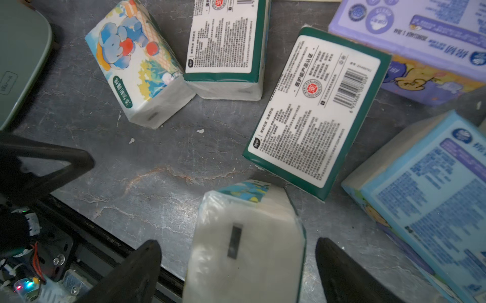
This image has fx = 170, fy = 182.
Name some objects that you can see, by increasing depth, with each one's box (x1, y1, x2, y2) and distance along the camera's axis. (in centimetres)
1. cartoon elephant tissue pack: [243, 27, 391, 200]; 16.0 cm
2. cartoon elephant tissue pack: [185, 0, 271, 101]; 18.6 cm
3. cartoon elephant tissue pack: [85, 0, 195, 129]; 20.5 cm

